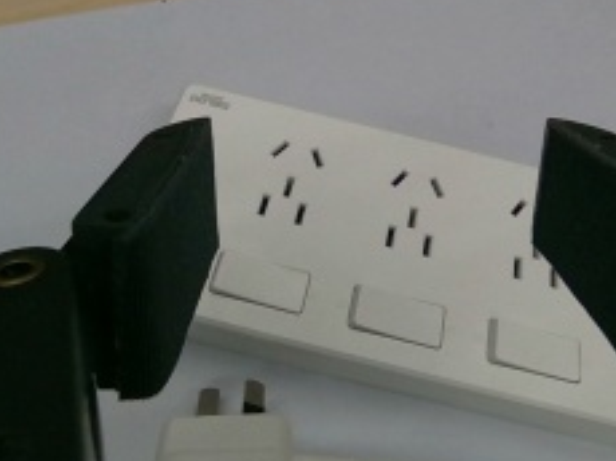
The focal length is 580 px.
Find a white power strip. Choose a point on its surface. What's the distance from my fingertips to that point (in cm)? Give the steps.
Where the fingertips would meet: at (387, 194), depth: about 11.4 cm
White power strip: at (381, 282), depth: about 18.8 cm
Ahead = object depth - fingertip depth = 18.8 - 11.4 = 7.4 cm
Right of the fingertips: about 0.5 cm
Down from the fingertips: about 3.3 cm
Straight-line distance = sqrt(ahead^2 + right^2 + down^2) = sqrt(7.4^2 + 0.5^2 + 3.3^2) = 8.1 cm
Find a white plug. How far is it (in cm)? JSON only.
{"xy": [218, 443], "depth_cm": 14.8}
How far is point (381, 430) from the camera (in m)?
0.187
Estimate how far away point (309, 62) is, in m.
0.268
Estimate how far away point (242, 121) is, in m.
0.216
